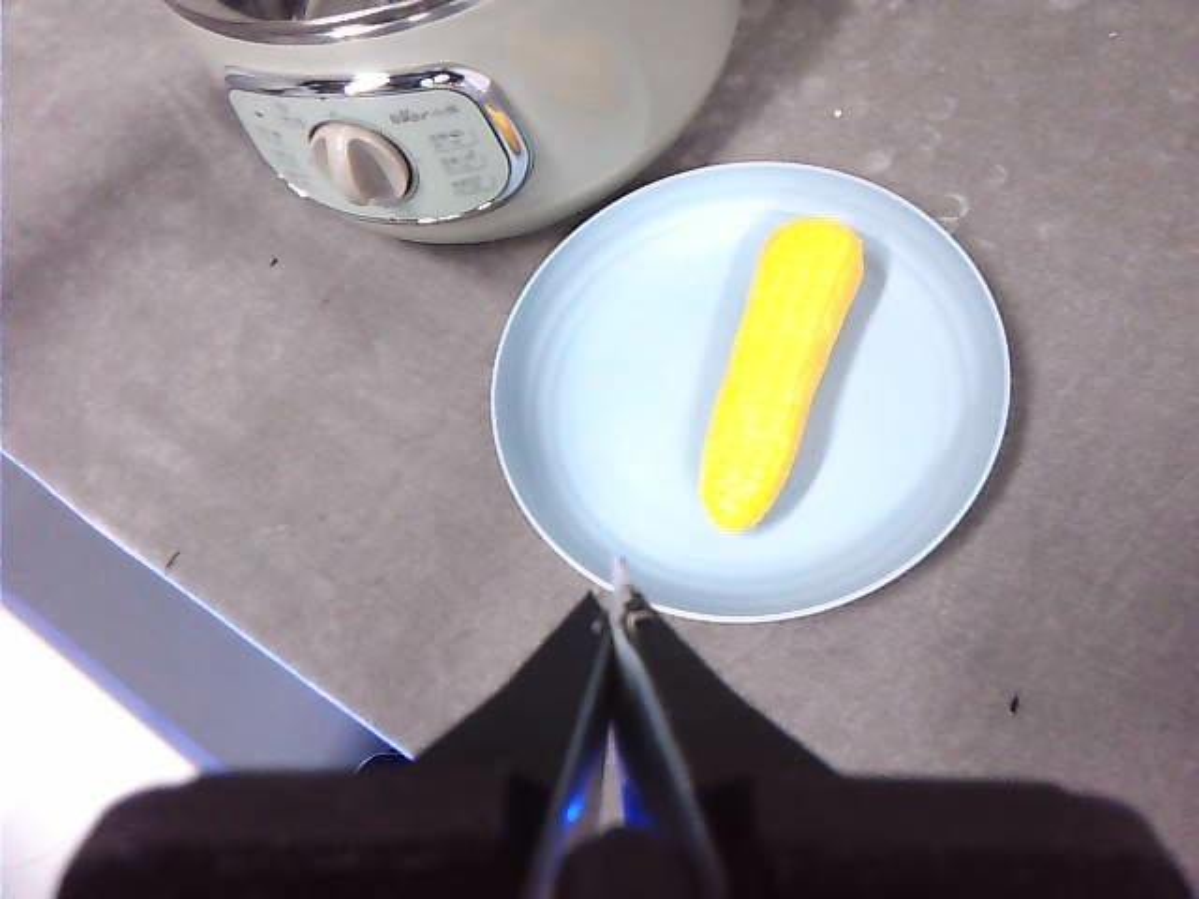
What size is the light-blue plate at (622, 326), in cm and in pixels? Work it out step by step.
Actual size ~ 19.8 cm
Edge pixels: (493, 392), (1008, 392)
Apparent size = 1008 - 493 = 515 px
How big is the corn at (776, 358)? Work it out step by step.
Actual size ~ 13.0 cm
Edge pixels: (715, 524), (828, 220)
Apparent size = sqrt((828 - 715)**2 + (524 - 220)**2) = 324 px
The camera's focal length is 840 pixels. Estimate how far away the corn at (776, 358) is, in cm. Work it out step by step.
Depth = focal length * actual size / apparent size = 840 * 13.0 / 324 = 33.7 cm
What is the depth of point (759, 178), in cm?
36.7
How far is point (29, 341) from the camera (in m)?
0.45
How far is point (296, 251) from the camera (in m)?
0.43
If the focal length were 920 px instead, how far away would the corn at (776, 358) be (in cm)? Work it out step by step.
Depth = focal length * actual size / apparent size = 920 * 13.0 / 324 = 36.9 cm
